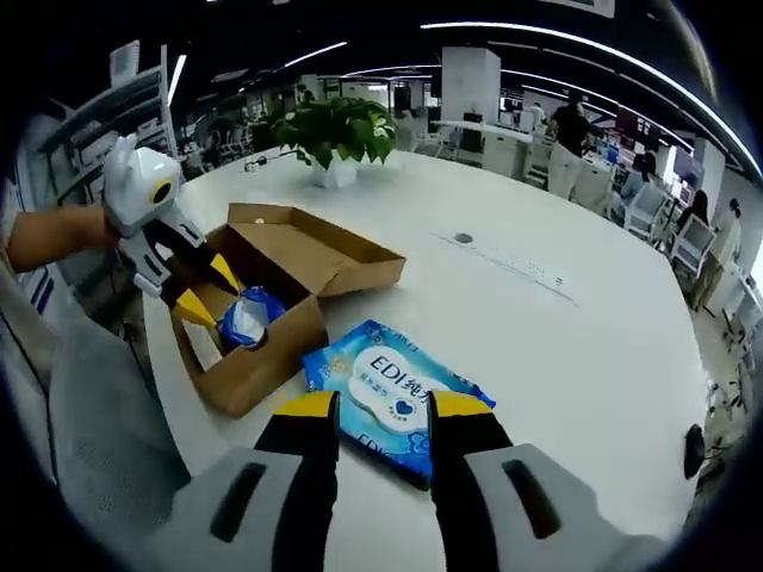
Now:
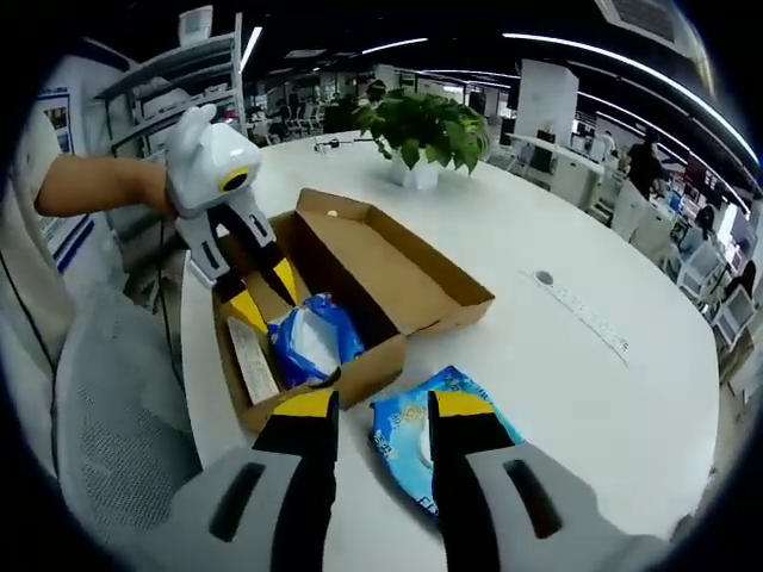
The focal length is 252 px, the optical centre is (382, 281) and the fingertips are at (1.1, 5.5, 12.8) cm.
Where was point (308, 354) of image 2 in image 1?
[248, 333]
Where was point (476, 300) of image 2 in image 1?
[378, 259]
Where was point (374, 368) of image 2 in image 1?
[296, 328]
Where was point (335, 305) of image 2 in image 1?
[267, 294]
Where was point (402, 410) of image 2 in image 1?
[330, 362]
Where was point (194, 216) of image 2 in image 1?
[134, 234]
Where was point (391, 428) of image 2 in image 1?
[323, 379]
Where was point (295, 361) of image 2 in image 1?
[237, 338]
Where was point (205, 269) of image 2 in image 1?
[151, 278]
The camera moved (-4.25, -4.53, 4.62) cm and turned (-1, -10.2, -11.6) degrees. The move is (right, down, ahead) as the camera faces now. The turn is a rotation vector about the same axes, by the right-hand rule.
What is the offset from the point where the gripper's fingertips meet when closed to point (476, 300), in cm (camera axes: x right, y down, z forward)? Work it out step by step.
Same point in image 1: (378, 259)
Lens distortion: too large to triangulate
Depth ≈ 31.7 cm
Right of the camera ≈ 12.4 cm
Down from the camera ≈ 2.5 cm
From the fingertips = (right, down, depth) - fingertips = (12.4, 2.5, 31.7) - (1.1, 5.5, 12.8) = (11.3, -3.0, 18.9) cm
Between the fingers? no
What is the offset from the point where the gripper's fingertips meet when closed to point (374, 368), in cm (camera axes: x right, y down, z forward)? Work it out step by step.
Same point in image 1: (296, 328)
Lens distortion: small
With the camera's turn undone = (296, 328) rotated by (1, 10.2, 11.6) degrees = (337, 308)
Disparity in y = 308 - 368 = -60 px
Pixels from centre = 308 - 281 = 27 px
Depth = (focal length × move down - pixels from centre × move ahead) / disparity = (252 × (-4.53) - 27 × 4.62) / (-60) = (-1141.56 - 124.74) / (-60) = -1266.3 / (-60) = 21.1 cm
Right of the camera ≈ -0.7 cm
Down from the camera ≈ 7.6 cm
From the fingertips = (right, down, depth) - fingertips = (-0.7, 7.6, 21.1) - (1.1, 5.5, 12.8) = (-1.8, 2.1, 8.3) cm
Between the fingers? no
